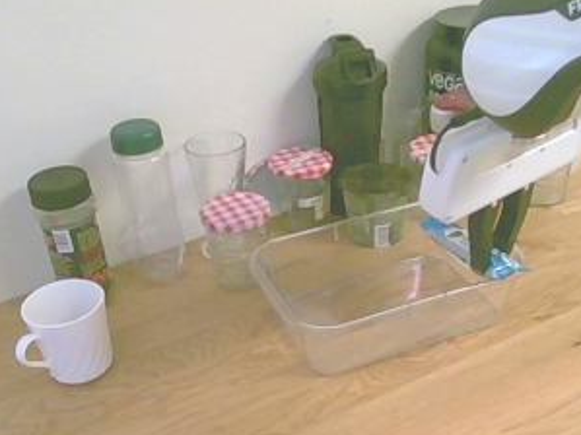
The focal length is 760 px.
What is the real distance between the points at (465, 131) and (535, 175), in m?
0.12
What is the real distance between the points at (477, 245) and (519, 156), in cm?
10.9
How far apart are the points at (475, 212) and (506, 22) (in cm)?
26.6
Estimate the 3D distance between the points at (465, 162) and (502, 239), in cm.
16.2
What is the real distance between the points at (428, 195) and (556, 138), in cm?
14.2
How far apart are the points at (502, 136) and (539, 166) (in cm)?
8.0
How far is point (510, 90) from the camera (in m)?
0.50
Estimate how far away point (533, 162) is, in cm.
70.3
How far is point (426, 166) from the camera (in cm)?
66.2
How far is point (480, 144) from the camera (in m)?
0.64
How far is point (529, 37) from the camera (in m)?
0.47
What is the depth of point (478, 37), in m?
0.51
